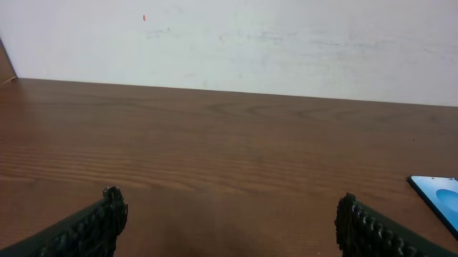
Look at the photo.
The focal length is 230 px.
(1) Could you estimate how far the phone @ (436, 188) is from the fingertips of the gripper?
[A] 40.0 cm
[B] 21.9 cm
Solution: A
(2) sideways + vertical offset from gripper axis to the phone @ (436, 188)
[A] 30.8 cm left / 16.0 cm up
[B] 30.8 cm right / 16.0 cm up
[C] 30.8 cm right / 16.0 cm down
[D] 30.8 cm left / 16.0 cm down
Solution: C
